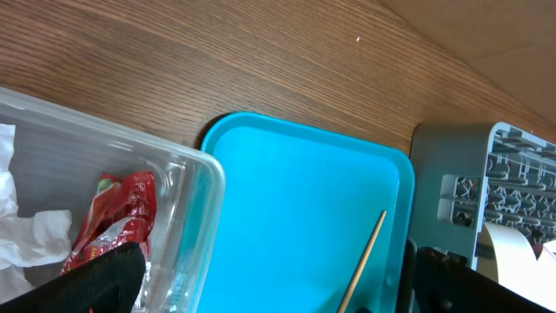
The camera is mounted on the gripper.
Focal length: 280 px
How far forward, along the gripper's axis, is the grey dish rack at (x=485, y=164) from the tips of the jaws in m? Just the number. 0.223
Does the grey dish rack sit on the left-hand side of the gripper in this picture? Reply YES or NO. NO
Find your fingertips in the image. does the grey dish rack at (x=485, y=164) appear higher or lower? higher
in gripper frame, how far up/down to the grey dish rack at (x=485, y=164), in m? down 0.081
